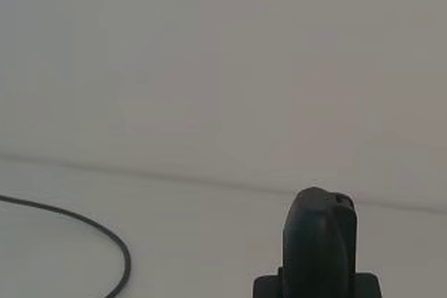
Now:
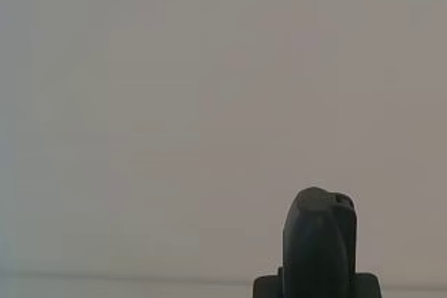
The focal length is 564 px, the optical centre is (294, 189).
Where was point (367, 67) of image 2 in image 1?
out of view
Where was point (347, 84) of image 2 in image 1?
out of view
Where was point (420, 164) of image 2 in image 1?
[284, 61]
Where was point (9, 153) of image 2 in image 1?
out of view
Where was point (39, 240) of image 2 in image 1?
out of view
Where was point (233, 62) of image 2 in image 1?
out of view
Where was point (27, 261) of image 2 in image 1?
out of view
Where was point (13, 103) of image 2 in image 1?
out of view
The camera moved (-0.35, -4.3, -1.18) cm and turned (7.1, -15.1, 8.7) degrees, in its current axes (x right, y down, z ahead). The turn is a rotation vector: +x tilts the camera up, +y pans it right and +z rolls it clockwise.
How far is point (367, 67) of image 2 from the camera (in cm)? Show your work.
Match in image 1: out of view, so can't triangulate
Depth by eye ~ 56.6 cm
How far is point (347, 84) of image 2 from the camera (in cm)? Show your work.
Match in image 1: out of view, so can't triangulate
Depth by eye ~ 58.1 cm
